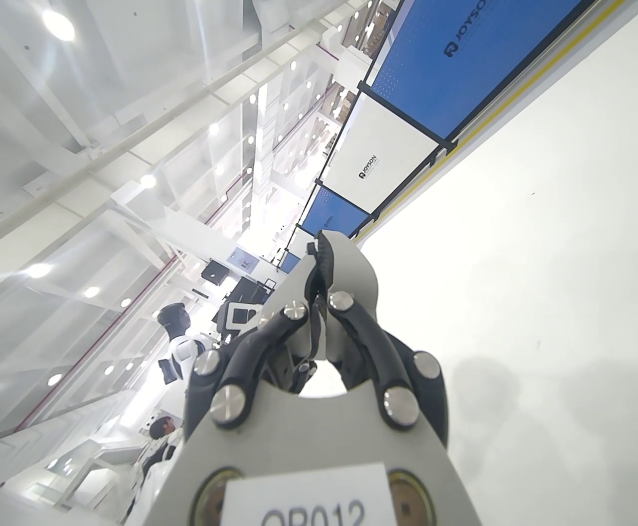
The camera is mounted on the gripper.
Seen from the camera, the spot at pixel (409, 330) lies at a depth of 0.3 m.
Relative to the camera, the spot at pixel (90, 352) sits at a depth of 5.5 m.
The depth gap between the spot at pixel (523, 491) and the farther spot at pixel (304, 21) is 6.6 m.
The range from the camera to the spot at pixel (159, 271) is 6.7 m.
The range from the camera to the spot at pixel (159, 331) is 7.0 m.
